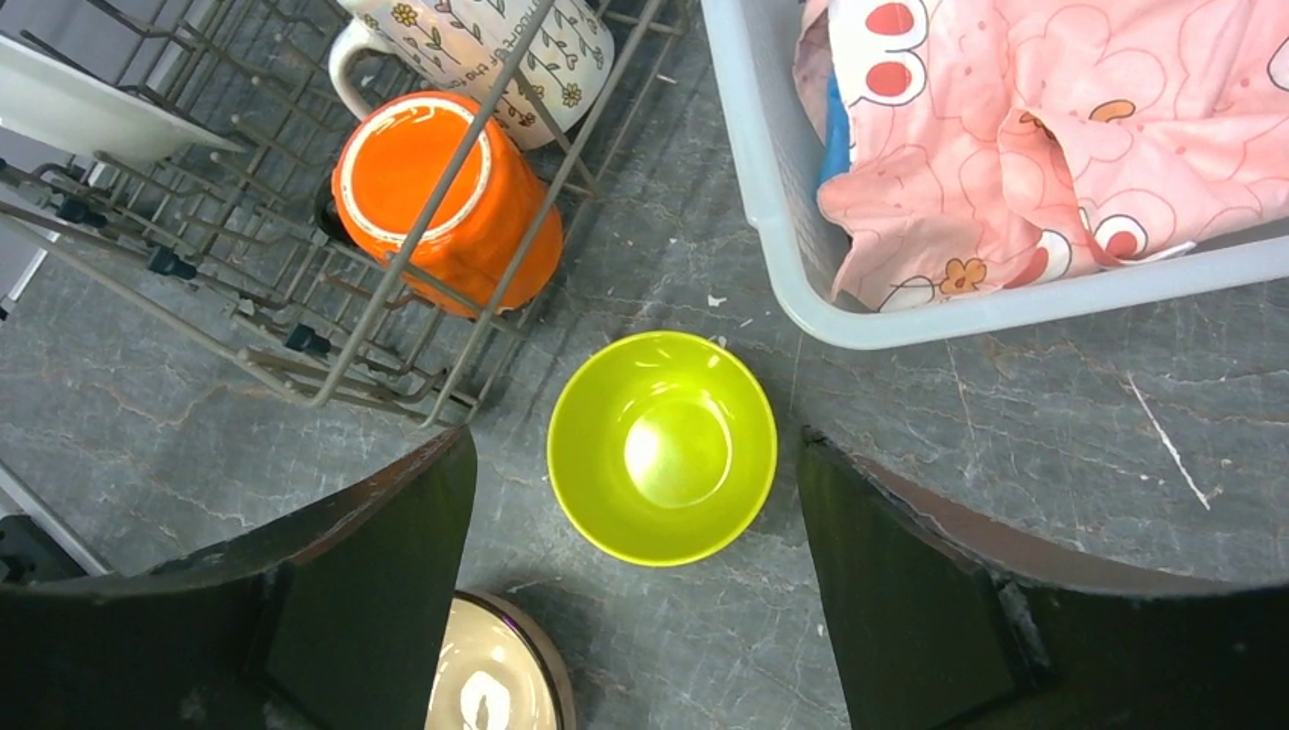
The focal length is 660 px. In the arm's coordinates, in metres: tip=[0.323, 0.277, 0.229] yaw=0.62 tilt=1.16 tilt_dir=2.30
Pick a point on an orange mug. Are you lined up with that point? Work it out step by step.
Orange mug: at (391, 166)
Spot straight below the gripper: (728, 495)
Offset right in the picture ≈ -0.131 m
Offset up in the picture ≈ 0.137 m
Picture right, in the arm's axes = (cos(yaw), sin(yaw)) = (cos(0.62), sin(0.62)) = (0.814, 0.581)
Picture up, in the arm's axes = (-sin(yaw), cos(yaw)) = (-0.581, 0.814)
Move = offset right · picture right + offset up · picture up = -0.131 · (0.814, 0.581) + 0.137 · (-0.581, 0.814) = (-0.186, 0.035) m
Goal = tip + move = (0.323, 0.277) + (-0.186, 0.035) = (0.137, 0.312) m
Length of the move = √((-0.186)² + 0.035²) = 0.189 m
Lined up (within 0.02 m)? 0.189 ≥ 0.02, so no
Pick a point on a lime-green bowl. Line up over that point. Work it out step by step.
Lime-green bowl: at (665, 437)
Spot straight below the gripper: (728, 495)
Offset right in the picture ≈ -0.035 m
Offset up in the picture ≈ 0.032 m
Picture right, in the arm's axes = (cos(yaw), sin(yaw)) = (cos(0.62), sin(0.62)) = (0.814, 0.581)
Picture up, in the arm's axes = (-sin(yaw), cos(yaw)) = (-0.581, 0.814)
Move = offset right · picture right + offset up · picture up = -0.035 · (0.814, 0.581) + 0.032 · (-0.581, 0.814) = (-0.047, 0.006) m
Goal = tip + move = (0.323, 0.277) + (-0.047, 0.006) = (0.276, 0.283) m
Length of the move = √((-0.047)² + 0.006²) = 0.047 m
Lined up before moving (within 0.02 m)? 0.047 ≥ 0.02, so no
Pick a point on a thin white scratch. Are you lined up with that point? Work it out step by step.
Thin white scratch: at (1162, 432)
Spot straight below the gripper: (728, 495)
Offset right in the picture ≈ 0.206 m
Offset up in the picture ≈ 0.027 m
Picture right, in the arm's axes = (cos(yaw), sin(yaw)) = (cos(0.62), sin(0.62)) = (0.814, 0.581)
Picture up, in the arm's axes = (-sin(yaw), cos(yaw)) = (-0.581, 0.814)
Move = offset right · picture right + offset up · picture up = 0.206 · (0.814, 0.581) + 0.027 · (-0.581, 0.814) = (0.152, 0.142) m
Goal = tip + move = (0.323, 0.277) + (0.152, 0.142) = (0.475, 0.419) m
Length of the move = √(0.152² + 0.142²) = 0.208 m
Lined up (within 0.02 m)? 0.208 ≥ 0.02, so no
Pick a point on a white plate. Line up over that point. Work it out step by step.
White plate: at (64, 110)
Spot straight below the gripper: (728, 495)
Offset right in the picture ≈ -0.298 m
Offset up in the picture ≈ 0.177 m
Picture right, in the arm's axes = (cos(yaw), sin(yaw)) = (cos(0.62), sin(0.62)) = (0.814, 0.581)
Picture up, in the arm's axes = (-sin(yaw), cos(yaw)) = (-0.581, 0.814)
Move = offset right · picture right + offset up · picture up = -0.298 · (0.814, 0.581) + 0.177 · (-0.581, 0.814) = (-0.345, -0.029) m
Goal = tip + move = (0.323, 0.277) + (-0.345, -0.029) = (-0.022, 0.248) m
Length of the move = √((-0.345)² + (-0.029)²) = 0.346 m
Lined up before moving (within 0.02 m)? 0.346 ≥ 0.02, so no
